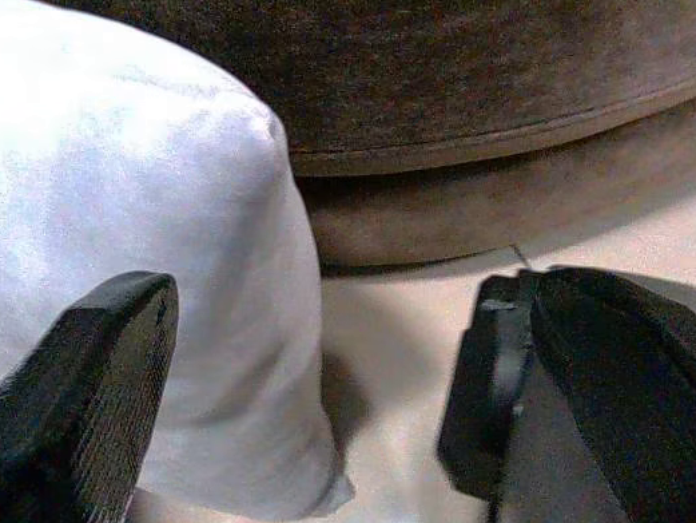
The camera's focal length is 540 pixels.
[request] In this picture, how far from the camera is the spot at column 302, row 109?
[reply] 26.0 cm
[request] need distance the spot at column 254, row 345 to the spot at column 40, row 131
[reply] 9.4 cm
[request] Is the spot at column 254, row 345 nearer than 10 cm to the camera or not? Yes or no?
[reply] No
